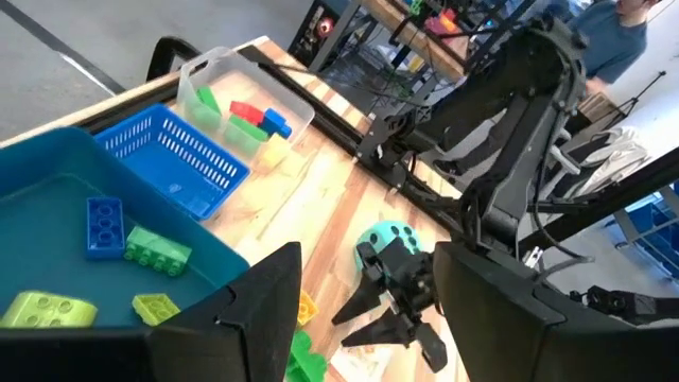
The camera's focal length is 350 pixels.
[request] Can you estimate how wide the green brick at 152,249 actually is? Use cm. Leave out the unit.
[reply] 3
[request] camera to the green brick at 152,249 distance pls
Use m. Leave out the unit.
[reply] 0.36
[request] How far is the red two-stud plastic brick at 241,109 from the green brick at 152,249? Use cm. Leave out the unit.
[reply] 27
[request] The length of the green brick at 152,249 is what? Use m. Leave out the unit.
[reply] 0.06
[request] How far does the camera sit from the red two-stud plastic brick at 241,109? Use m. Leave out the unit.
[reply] 0.54
